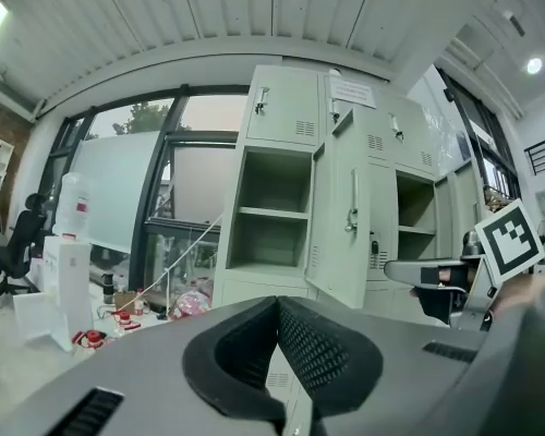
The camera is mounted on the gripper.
I want the one farther from the camera, the spot at x=416, y=251 or the spot at x=383, y=313. Answer in a sentence.
Of the spot at x=416, y=251 and the spot at x=383, y=313, the more remote from the camera is the spot at x=416, y=251.
I want the one farther from the camera, the spot at x=162, y=189 or the spot at x=313, y=92. Answer in a sentence.
Of the spot at x=162, y=189 and the spot at x=313, y=92, the more remote from the camera is the spot at x=162, y=189.
I want the one farther from the camera, the spot at x=285, y=179 or the spot at x=283, y=158. Answer in a sentence.
Of the spot at x=285, y=179 and the spot at x=283, y=158, the more remote from the camera is the spot at x=285, y=179.
More than 3000 millimeters between the camera and the spot at x=203, y=160?
nope
How far are the spot at x=416, y=251 and the spot at x=383, y=313 from each other? In millimetres, please. Answer in a sentence.
Taking depth into account, the spot at x=416, y=251 and the spot at x=383, y=313 are 430 millimeters apart.
